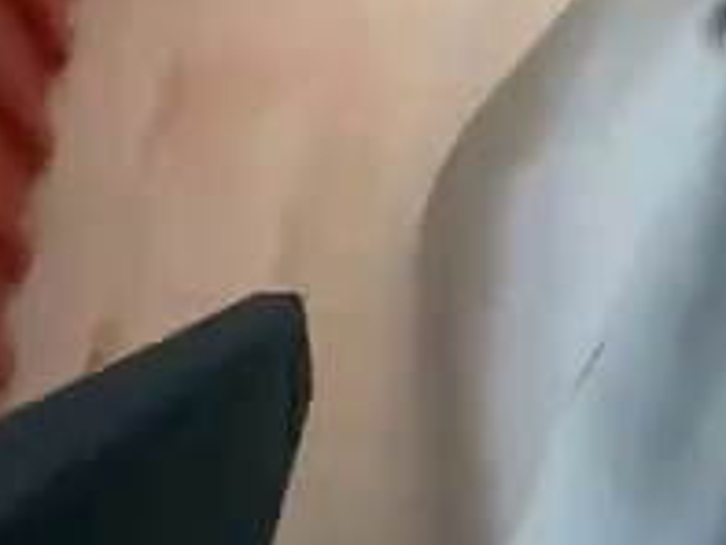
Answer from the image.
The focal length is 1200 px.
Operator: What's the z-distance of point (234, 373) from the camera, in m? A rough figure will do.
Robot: 0.09m.
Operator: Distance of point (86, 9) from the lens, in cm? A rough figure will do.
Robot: 39cm.
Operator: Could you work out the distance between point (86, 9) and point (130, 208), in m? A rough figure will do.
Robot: 0.07m.
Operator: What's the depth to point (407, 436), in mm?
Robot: 331mm.
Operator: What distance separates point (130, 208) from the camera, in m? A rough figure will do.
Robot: 0.36m.
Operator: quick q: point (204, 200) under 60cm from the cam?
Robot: Yes.
